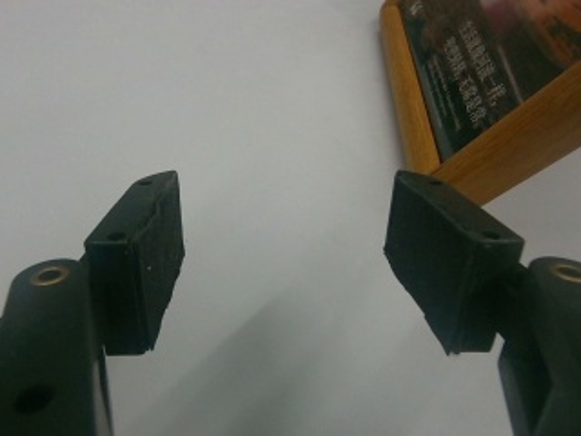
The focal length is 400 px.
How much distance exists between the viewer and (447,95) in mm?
183

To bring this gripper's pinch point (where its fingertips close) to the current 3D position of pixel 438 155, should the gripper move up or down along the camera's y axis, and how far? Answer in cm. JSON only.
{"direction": "up", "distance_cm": 2.2}

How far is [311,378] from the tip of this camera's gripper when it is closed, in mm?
59

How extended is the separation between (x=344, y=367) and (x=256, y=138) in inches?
4.52

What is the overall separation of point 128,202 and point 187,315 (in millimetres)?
59

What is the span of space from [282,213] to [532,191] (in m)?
0.121

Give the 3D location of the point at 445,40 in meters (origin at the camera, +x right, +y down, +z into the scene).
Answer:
(0.075, -0.086, 0.196)

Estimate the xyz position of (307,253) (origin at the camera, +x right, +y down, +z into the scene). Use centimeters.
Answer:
(0.6, 1.4, 15.5)

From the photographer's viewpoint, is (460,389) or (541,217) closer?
(460,389)

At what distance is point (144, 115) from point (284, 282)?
117 mm

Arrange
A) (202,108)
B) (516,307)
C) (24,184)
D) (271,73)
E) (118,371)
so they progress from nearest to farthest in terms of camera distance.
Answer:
(516,307)
(118,371)
(24,184)
(202,108)
(271,73)

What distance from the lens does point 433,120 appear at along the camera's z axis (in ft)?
0.609

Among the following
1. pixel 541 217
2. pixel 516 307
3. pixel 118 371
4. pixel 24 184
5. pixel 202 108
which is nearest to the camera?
pixel 516 307

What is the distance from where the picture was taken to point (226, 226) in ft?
0.521

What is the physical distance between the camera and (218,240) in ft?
0.504

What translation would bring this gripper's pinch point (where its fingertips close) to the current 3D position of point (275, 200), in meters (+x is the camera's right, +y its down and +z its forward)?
(-0.004, -0.003, 0.063)

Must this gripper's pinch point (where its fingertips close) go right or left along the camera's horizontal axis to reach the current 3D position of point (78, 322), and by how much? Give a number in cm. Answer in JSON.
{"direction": "left", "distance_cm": 3.0}

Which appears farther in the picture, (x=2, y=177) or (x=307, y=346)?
(x=2, y=177)

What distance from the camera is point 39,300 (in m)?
0.063

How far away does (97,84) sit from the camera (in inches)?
8.23

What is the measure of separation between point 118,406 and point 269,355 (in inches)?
1.87

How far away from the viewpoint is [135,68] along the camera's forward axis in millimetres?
223

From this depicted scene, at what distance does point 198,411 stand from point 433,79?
0.581 ft

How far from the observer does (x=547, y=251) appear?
0.171m

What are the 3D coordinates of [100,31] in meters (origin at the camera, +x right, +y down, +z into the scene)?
(-0.122, -0.120, 0.244)

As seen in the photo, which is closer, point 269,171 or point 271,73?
point 269,171

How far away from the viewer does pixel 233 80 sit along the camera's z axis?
0.225 m
